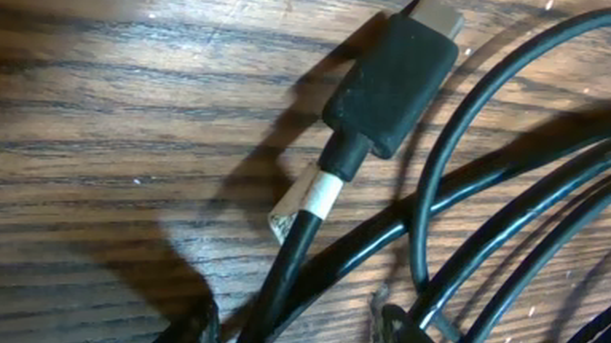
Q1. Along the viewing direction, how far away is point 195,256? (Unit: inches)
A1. Roughly 3.5in from the viewpoint.

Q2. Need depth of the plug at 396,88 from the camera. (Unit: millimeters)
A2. 80mm, roughly.

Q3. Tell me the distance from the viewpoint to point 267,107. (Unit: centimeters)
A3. I'd estimate 8.2cm.

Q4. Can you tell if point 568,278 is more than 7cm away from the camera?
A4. yes

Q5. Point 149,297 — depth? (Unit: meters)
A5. Estimated at 0.089m.

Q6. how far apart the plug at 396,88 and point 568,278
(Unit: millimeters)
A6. They're about 100mm apart.

